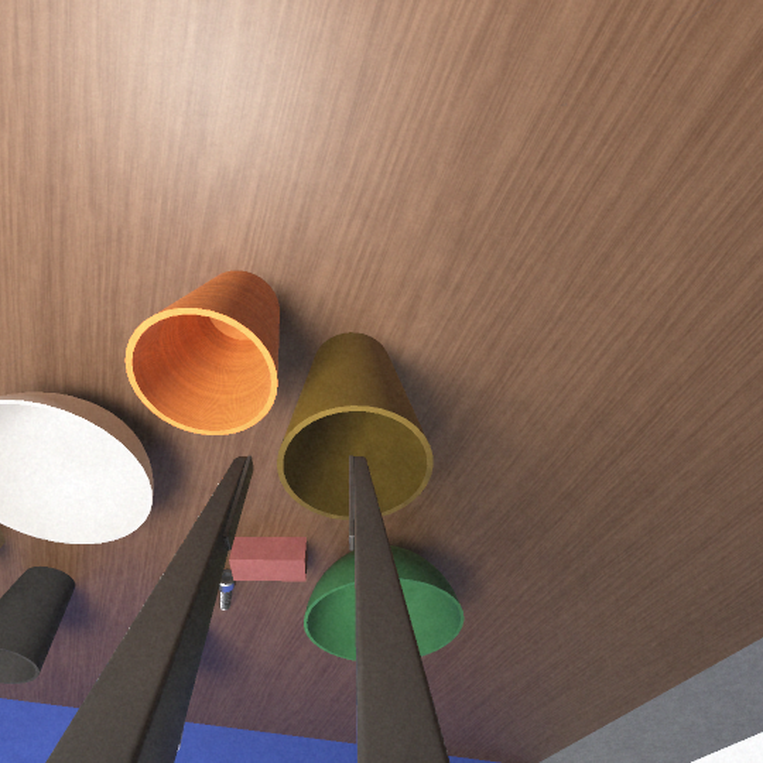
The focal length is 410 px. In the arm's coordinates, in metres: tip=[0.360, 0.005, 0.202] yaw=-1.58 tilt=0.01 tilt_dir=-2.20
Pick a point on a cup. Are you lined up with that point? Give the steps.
Cup: pixel (331, 440)
Going straight down, the gripper lands at: (318, 321)
Error right in the image ≈ 0.008 m
Error up in the image ≈ -0.062 m
Image right, in the arm's axes = (cos(yaw), sin(yaw)) = (cos(-1.58), sin(-1.58)) = (-0.009, -1.000)
Image up, in the arm's axes = (-sin(yaw), cos(yaw)) = (1.000, -0.009)
Move = error right × image right + error up × image up = 0.008 × (-0.009, -1.000) + (-0.062) × (1.000, -0.009) = (-0.062, -0.007) m
New position = tip + move = (0.360, 0.005) + (-0.062, -0.007) = (0.298, -0.002) m
Length of the move = √((-0.062)² + (-0.007)²) = 0.062 m
Lined up (within 0.02 m)? 0.062 ≥ 0.02, so no
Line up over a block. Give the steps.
Block: pixel (269, 558)
Going straight down, the gripper lands at: (318, 321)
Error right in the image ≈ -0.055 m
Error up in the image ≈ -0.221 m
Image right, in the arm's axes = (cos(yaw), sin(yaw)) = (cos(-1.58), sin(-1.58)) = (-0.009, -1.000)
Image up, in the arm's axes = (-sin(yaw), cos(yaw)) = (1.000, -0.009)
Move = error right × image right + error up × image up = -0.055 × (-0.009, -1.000) + (-0.221) × (1.000, -0.009) = (-0.221, 0.057) m
New position = tip + move = (0.360, 0.005) + (-0.221, 0.057) = (0.139, 0.062) m
Length of the move = √((-0.221)² + 0.057²) = 0.228 m
Already lined up (within 0.02 m)? 0.228 ≥ 0.02, so no
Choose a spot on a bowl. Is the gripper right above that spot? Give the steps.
Bowl: pixel (48, 466)
Going straight down, the gripper lands at: (318, 321)
Error right in the image ≈ -0.222 m
Error up in the image ≈ -0.119 m
Image right, in the arm's axes = (cos(yaw), sin(yaw)) = (cos(-1.58), sin(-1.58)) = (-0.009, -1.000)
Image up, in the arm's axes = (-sin(yaw), cos(yaw)) = (1.000, -0.009)
Move = error right × image right + error up × image up = -0.222 × (-0.009, -1.000) + (-0.119) × (1.000, -0.009) = (-0.117, 0.223) m
New position = tip + move = (0.360, 0.005) + (-0.117, 0.223) = (0.243, 0.228) m
Length of the move = √((-0.117)² + 0.223²) = 0.252 m
Lined up (within 0.02 m)? 0.252 ≥ 0.02, so no
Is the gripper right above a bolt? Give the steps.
Bolt: pixel (226, 589)
Going straight down, the gripper lands at: (318, 321)
Error right in the image ≈ -0.104 m
Error up in the image ≈ -0.277 m
Image right, in the arm's axes = (cos(yaw), sin(yaw)) = (cos(-1.58), sin(-1.58)) = (-0.009, -1.000)
Image up, in the arm's axes = (-sin(yaw), cos(yaw)) = (1.000, -0.009)
Move = error right × image right + error up × image up = -0.104 × (-0.009, -1.000) + (-0.277) × (1.000, -0.009) = (-0.276, 0.106) m
New position = tip + move = (0.360, 0.005) + (-0.276, 0.106) = (0.084, 0.111) m
Length of the move = √((-0.276)² + 0.106²) = 0.296 m
Lined up (within 0.02 m)? 0.296 ≥ 0.02, so no
